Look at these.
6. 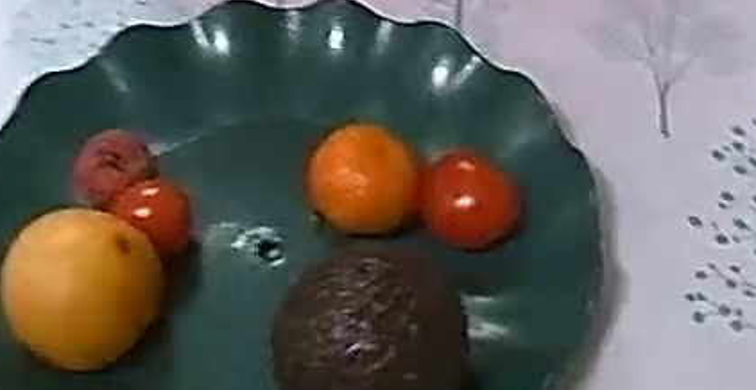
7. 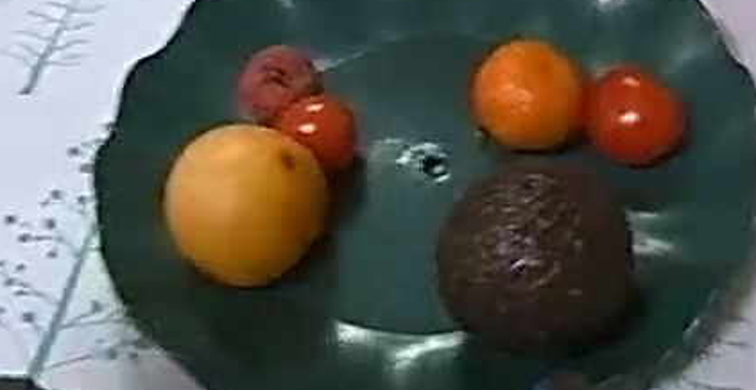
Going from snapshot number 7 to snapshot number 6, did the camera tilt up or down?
Up
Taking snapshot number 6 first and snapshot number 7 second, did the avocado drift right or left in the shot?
Right
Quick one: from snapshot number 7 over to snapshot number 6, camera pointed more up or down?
Up
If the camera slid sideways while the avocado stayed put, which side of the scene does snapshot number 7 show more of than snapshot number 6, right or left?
Left
